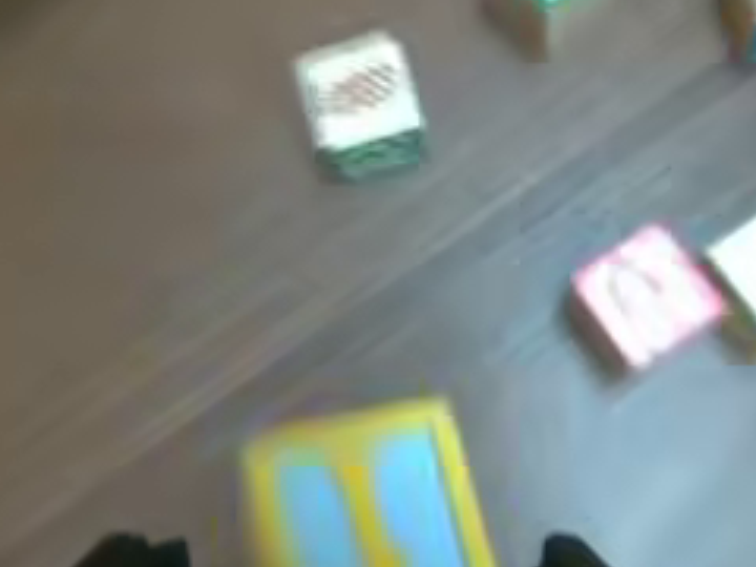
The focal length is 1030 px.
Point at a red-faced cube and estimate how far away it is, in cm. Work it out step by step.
Position in the image: (647, 297)
Opposite edges: (611, 250), (674, 348)
Apparent size = √((674 - 611)² + (348 - 250)²) = 117 px
True size ≈ 3.4 cm
Depth = focal length · true size / apparent size = 1030 · 3.4 / 117 = 29.9 cm
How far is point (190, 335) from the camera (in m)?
0.344
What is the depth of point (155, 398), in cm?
34.0
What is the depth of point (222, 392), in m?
0.337
